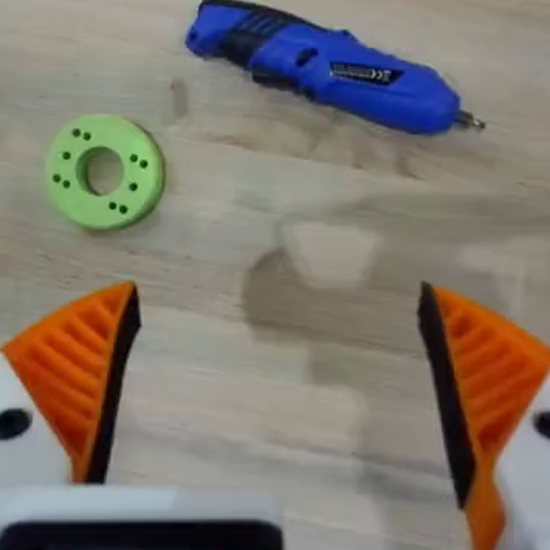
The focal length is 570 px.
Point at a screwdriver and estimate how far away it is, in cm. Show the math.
Location: (324, 64)
Edge pixels: (326, 104), (350, 34)
Size in pixels = sqrt((350 - 326)^2 + (104 - 34)^2) = 74 px
Physical size: about 5.2 cm
Distance from the camera = focal length * physical size / size in pixels = 570 * 5.2 / 74 = 40.1 cm
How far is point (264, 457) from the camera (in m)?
0.458
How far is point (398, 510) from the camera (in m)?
0.454
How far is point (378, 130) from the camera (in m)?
0.441
